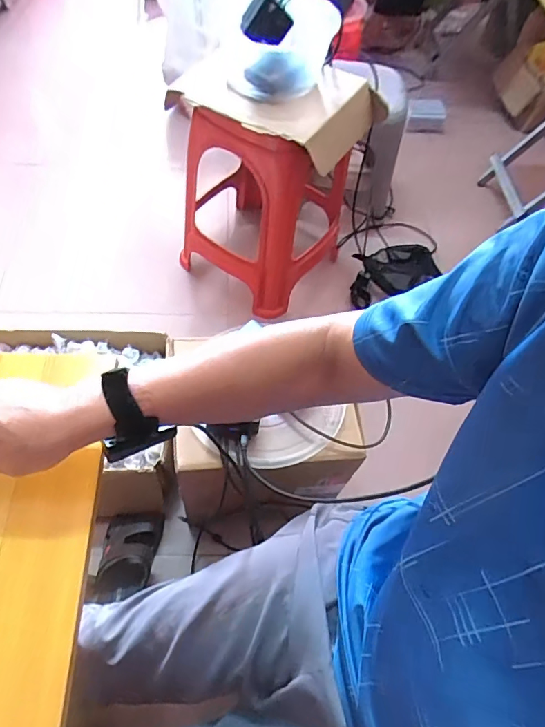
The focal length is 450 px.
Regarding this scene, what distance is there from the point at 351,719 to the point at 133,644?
0.253 m

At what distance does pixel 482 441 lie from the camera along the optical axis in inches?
10.59

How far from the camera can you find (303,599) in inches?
17.45

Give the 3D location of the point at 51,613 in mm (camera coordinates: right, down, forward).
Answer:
(-185, 209, 344)

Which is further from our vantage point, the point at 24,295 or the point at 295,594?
the point at 24,295

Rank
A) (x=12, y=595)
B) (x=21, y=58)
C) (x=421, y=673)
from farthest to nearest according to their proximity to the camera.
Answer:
(x=21, y=58)
(x=12, y=595)
(x=421, y=673)

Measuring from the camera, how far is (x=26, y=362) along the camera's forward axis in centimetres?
46.3

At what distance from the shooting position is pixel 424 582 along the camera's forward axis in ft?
0.990

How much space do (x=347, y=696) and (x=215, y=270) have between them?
938 mm

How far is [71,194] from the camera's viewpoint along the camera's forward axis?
1706 mm

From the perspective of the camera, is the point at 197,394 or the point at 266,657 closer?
the point at 197,394

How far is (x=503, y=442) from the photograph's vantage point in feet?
0.844

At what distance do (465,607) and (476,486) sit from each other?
81mm

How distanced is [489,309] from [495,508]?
11.3 cm

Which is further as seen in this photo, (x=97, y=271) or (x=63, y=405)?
(x=97, y=271)

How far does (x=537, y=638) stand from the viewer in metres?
0.239

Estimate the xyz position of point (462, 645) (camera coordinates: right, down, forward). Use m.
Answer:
(0.120, 0.180, 0.279)

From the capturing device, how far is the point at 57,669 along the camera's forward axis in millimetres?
320

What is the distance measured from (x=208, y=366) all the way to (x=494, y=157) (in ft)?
3.950

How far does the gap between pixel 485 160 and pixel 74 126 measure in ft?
4.309

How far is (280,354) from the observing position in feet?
1.238

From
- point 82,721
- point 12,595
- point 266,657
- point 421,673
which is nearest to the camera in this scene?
point 421,673

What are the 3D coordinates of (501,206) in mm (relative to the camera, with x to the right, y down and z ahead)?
(621, -419, 1342)
